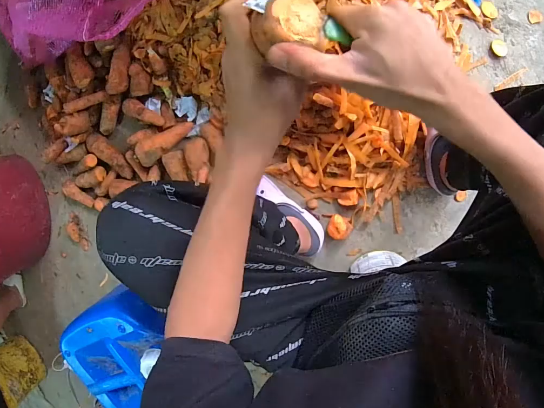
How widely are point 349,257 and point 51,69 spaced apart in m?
0.865

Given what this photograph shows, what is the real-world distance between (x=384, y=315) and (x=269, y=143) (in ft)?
0.617

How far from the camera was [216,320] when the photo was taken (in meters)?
0.293

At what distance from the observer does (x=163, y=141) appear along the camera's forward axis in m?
0.695

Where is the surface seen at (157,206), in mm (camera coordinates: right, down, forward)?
(-120, 1, 335)

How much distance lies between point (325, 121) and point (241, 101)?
39.6cm

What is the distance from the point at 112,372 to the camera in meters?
0.538

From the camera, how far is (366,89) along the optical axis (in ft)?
0.652

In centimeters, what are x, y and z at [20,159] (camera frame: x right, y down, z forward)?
(-82.3, -16.8, 85.5)

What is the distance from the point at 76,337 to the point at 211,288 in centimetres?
38.7

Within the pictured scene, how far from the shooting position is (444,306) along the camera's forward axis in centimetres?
27.0

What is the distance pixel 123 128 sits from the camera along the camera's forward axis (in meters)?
0.769

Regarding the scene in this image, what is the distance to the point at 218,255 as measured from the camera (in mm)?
284

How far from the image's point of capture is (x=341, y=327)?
313 millimetres

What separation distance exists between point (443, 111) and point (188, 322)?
0.274m

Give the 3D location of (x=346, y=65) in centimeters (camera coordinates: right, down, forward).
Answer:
(4.7, -9.0, 19.7)

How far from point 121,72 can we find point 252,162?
0.566 m

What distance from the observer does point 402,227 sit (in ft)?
2.229
